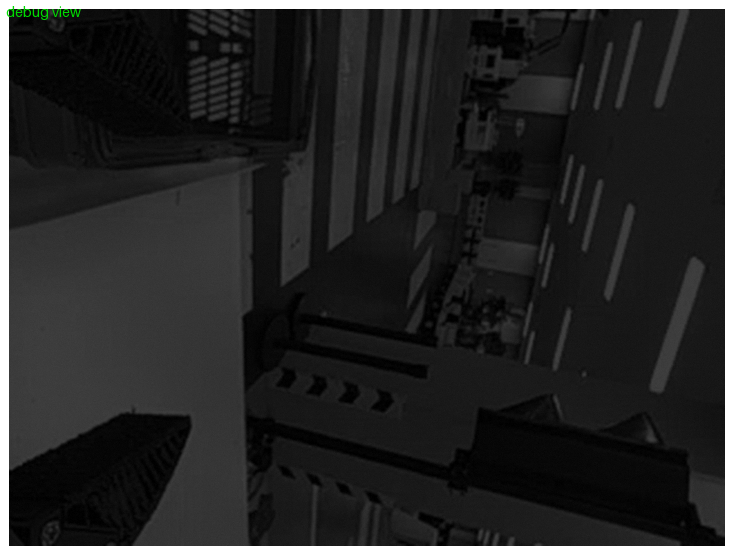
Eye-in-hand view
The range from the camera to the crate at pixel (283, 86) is 0.5 m.
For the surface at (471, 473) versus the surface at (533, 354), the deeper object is the surface at (533, 354).
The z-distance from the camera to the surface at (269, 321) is 2.7 m.
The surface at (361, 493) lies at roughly 2.8 m from the camera.
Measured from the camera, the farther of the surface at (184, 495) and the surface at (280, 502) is the surface at (280, 502).
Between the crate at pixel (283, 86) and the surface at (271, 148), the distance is 0.1 m.
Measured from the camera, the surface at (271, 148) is 0.5 m away.
